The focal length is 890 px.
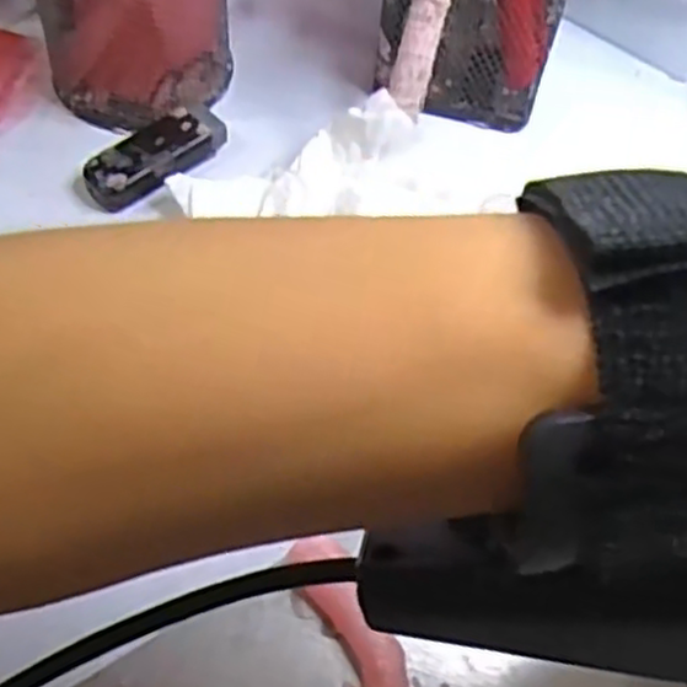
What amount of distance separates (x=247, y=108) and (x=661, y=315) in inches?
12.38

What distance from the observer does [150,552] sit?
14.5 cm

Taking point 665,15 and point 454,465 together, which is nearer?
point 454,465

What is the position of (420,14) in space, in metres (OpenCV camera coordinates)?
(0.028, -0.118, 0.319)

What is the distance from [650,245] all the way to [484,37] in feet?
0.92

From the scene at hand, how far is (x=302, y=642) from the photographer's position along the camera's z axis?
0.27 meters

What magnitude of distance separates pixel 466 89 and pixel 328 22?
0.09 metres

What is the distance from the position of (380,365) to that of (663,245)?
0.123ft

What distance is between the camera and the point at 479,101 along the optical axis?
0.39m

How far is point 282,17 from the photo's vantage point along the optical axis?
0.43m

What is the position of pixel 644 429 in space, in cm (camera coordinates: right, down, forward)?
(3.5, 1.0, 10.6)

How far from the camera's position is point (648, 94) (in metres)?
0.42

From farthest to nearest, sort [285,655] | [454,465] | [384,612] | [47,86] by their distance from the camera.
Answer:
1. [47,86]
2. [285,655]
3. [384,612]
4. [454,465]

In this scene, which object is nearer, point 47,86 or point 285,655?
point 285,655

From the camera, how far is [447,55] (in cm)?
37.1

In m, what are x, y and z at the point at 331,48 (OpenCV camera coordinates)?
(-0.006, -0.140, 0.420)

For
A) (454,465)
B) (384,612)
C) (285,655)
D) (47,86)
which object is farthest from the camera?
(47,86)

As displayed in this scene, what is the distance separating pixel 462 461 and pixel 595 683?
0.592ft

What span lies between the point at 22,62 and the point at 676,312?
352 mm

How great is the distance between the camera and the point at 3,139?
1.220ft

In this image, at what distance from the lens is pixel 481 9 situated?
0.36 m

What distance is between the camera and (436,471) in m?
0.12

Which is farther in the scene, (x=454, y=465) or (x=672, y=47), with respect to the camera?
(x=672, y=47)
